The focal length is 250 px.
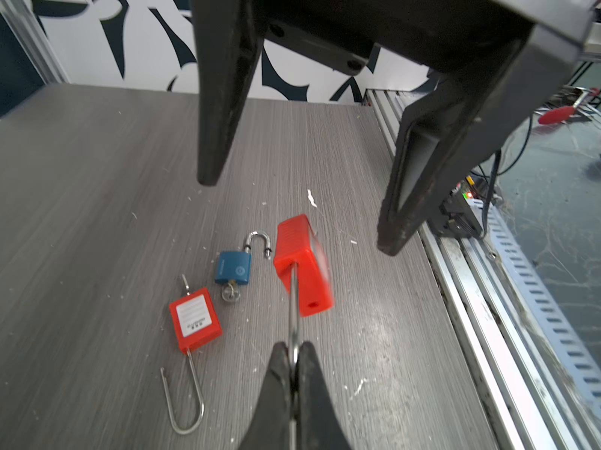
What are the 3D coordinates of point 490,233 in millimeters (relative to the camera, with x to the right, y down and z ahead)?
(270, 10, 371)

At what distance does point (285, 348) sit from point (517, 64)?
10.8 cm

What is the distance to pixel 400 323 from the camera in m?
0.288

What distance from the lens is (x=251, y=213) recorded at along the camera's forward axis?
0.357 meters

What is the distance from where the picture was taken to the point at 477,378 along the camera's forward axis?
0.271 metres

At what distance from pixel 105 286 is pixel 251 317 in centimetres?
16.7

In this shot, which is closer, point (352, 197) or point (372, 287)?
point (372, 287)

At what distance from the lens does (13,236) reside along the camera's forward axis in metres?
0.298

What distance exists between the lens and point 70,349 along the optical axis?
0.777 feet

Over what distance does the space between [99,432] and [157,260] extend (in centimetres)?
15.1

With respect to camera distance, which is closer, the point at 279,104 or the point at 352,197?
the point at 352,197

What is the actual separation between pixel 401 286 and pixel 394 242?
0.779ft

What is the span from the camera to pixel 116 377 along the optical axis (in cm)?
22.8

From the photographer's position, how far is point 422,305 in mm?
304

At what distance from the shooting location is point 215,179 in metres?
0.100

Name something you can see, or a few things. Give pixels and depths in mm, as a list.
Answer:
- red padlock (195,319): 245 mm
- aluminium rail (468,296): 314 mm
- blue padlock (232,267): 289 mm
- key (231,292): 281 mm

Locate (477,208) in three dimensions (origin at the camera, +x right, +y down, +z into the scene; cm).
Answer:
(27.2, -2.4, 39.7)

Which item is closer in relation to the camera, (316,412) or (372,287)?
(316,412)
